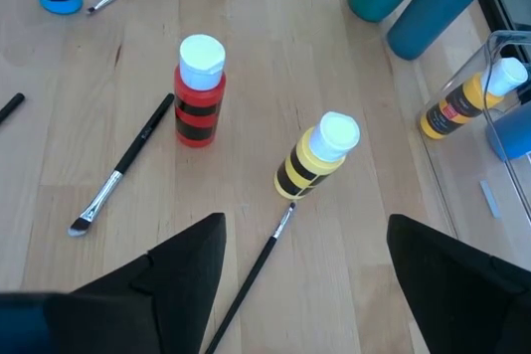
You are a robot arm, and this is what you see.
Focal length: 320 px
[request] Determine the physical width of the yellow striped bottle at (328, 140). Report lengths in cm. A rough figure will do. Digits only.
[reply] 3
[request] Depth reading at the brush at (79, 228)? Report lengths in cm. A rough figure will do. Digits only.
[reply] 22
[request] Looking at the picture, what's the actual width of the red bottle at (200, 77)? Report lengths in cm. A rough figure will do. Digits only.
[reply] 3
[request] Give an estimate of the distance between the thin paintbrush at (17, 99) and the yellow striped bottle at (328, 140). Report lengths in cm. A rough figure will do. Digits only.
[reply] 24
